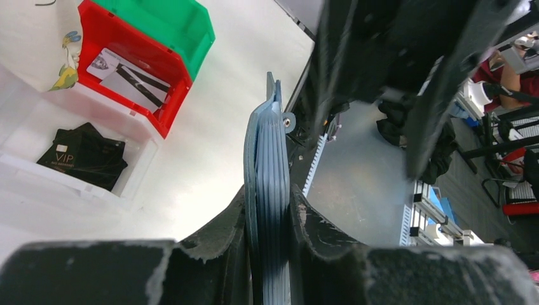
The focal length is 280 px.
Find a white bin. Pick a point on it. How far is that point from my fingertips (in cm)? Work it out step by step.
Where the fingertips would meet: at (269, 187), depth ≈ 14.9 cm
White bin: at (36, 112), depth ≈ 37.2 cm
Ahead = object depth - fingertip depth = 37.2 - 14.9 = 22.3 cm
Right of the fingertips ≈ -32.2 cm
Down from the fingertips ≈ -7.4 cm
Total distance = √(ahead² + right² + down²) = √(22.3² + (-32.2)² + (-7.4)²) = 39.9 cm
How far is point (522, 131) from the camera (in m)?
3.686
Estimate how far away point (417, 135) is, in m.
0.179
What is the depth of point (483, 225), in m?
3.142
